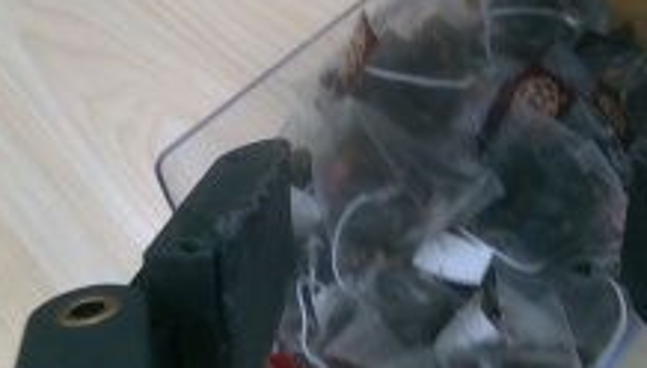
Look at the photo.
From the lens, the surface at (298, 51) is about 192 mm away.
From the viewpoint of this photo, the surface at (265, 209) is 86 mm away.
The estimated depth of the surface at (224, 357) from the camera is 74 mm.
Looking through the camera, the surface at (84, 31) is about 307 mm away.
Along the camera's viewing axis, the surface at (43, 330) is 67 mm out.
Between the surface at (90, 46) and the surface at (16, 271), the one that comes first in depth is the surface at (16, 271).
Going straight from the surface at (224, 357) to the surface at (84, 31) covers 267 mm.
